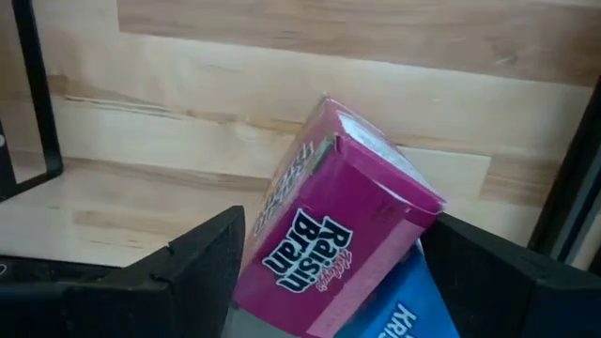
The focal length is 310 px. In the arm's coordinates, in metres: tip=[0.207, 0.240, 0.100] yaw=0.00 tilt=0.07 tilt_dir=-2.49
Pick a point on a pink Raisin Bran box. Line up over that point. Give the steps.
Pink Raisin Bran box: at (353, 205)
Going straight down, the gripper lands at: (336, 221)
Error right in the image ≈ 0.005 m
Error up in the image ≈ 0.012 m
Image right, in the arm's axes = (cos(yaw), sin(yaw)) = (cos(0.00), sin(0.00)) = (1.000, 0.000)
Image up, in the arm's axes = (-sin(yaw), cos(yaw)) = (0.000, 1.000)
Move = error right × image right + error up × image up = 0.005 × (1.000, 0.000) + 0.012 × (0.000, 1.000) = (0.005, 0.012) m
Goal = tip + move = (0.207, 0.240) + (0.005, 0.012) = (0.212, 0.252) m
Length of the move = √(0.005² + 0.012²) = 0.013 m
Lined up before moving (within 0.02 m)? 0.013 < 0.02, so yes
